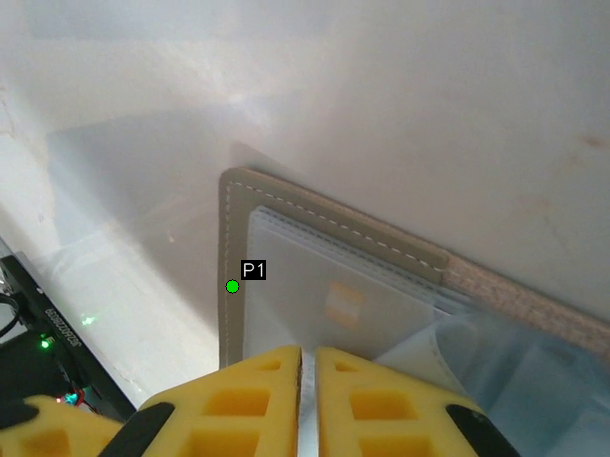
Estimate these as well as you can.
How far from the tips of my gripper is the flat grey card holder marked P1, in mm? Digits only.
39

